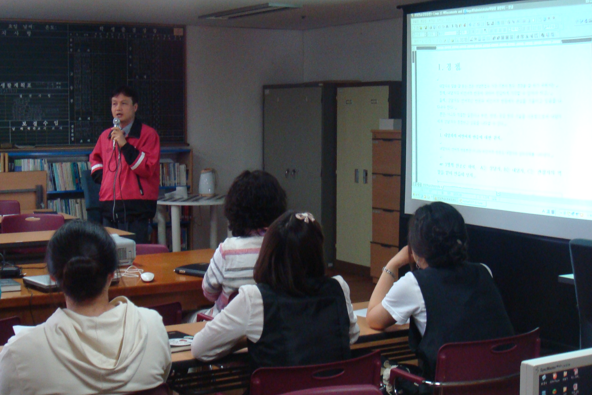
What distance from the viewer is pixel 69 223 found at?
216 cm

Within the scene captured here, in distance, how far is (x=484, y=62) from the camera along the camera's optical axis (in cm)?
468

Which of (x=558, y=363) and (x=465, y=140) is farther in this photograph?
(x=465, y=140)

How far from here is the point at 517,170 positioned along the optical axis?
4532mm

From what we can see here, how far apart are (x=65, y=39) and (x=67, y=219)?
2.39m

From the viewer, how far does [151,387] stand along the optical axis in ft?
6.74

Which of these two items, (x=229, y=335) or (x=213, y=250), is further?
(x=213, y=250)

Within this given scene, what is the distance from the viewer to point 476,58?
472cm

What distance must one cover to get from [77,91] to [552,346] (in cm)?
518

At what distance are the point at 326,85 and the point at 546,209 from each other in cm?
370

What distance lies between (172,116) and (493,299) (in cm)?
585

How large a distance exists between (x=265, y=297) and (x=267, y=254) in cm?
14

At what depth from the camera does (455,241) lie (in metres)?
2.72

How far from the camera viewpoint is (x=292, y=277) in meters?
2.36

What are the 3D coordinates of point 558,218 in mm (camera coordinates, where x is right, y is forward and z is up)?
(1555, 4317, -120)

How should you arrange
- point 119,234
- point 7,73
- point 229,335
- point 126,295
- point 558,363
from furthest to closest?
point 7,73 > point 119,234 > point 126,295 > point 229,335 > point 558,363

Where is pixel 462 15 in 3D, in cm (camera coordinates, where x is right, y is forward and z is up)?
(111, 483, 122)

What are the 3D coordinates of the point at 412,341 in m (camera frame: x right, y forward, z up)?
(0.45, 2.82, -0.56)

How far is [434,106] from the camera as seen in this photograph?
4990mm

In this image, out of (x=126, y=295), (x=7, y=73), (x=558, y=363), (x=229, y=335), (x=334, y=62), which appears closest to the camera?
(x=558, y=363)

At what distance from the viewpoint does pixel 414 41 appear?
5.16m

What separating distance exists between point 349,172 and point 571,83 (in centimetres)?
357

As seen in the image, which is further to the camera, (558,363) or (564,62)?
(564,62)
